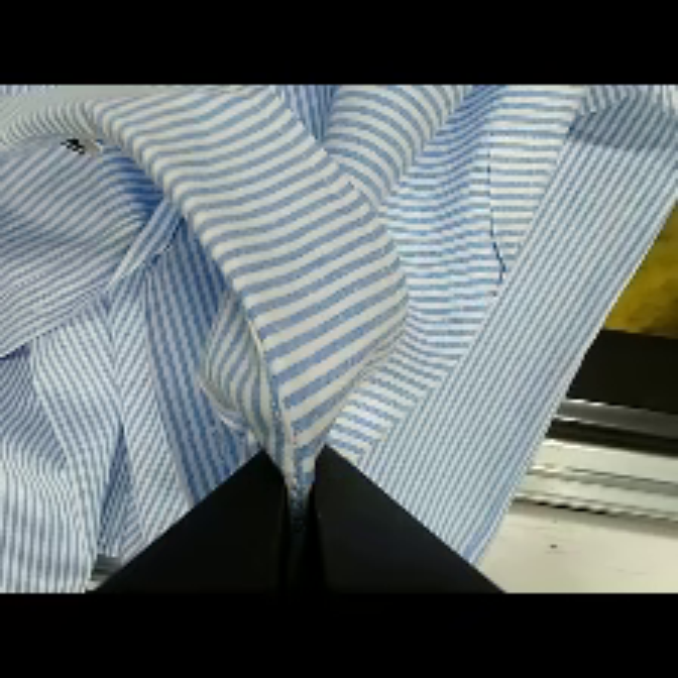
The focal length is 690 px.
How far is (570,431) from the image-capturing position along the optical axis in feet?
1.38

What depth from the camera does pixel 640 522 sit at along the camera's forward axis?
16.82 inches

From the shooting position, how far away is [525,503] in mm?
433

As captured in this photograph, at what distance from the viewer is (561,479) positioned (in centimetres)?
42.8

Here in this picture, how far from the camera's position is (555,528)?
43.5cm

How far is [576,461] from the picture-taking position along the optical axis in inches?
16.69

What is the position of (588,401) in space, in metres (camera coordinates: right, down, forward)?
(0.176, 0.015, 0.413)

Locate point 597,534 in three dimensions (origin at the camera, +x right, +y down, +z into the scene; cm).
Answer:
(18.9, 9.8, 43.2)

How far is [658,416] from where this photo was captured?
0.41m

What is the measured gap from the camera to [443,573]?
5.68 inches

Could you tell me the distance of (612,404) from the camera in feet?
1.35
